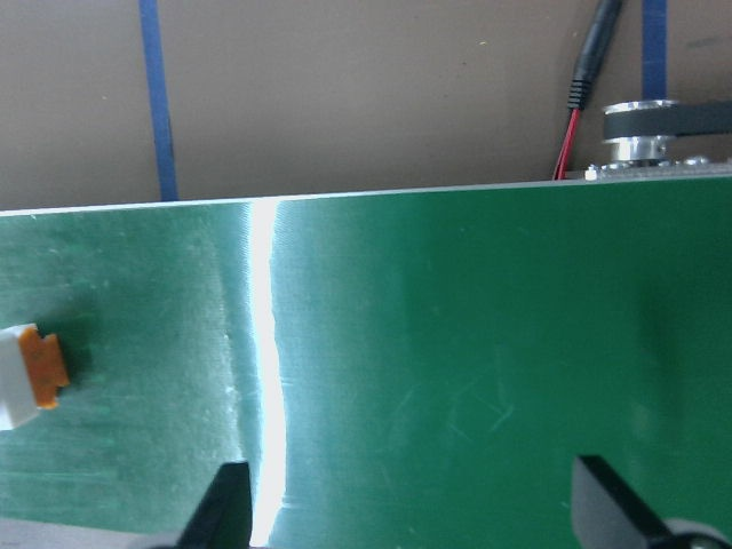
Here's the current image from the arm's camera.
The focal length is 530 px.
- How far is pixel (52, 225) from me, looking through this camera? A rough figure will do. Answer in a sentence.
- Pixel (52, 225) sits about 228 millimeters away.
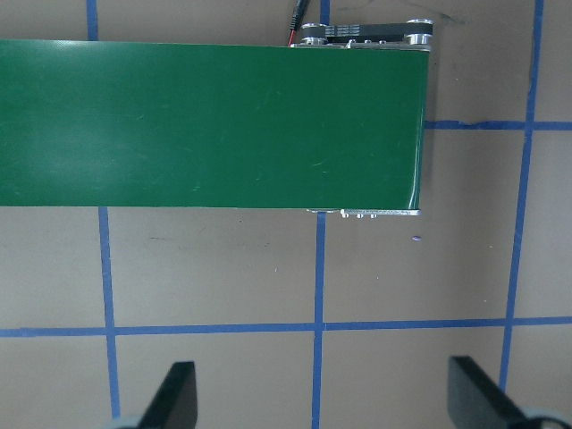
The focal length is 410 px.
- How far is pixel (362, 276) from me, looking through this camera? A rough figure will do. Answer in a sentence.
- Pixel (362, 276) sits about 490 millimeters away.
